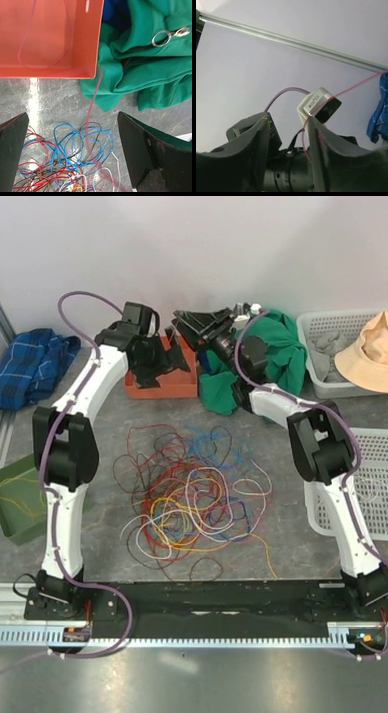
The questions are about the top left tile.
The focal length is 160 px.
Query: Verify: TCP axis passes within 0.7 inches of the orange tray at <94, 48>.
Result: no
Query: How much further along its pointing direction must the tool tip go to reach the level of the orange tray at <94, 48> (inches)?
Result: 3.7 inches
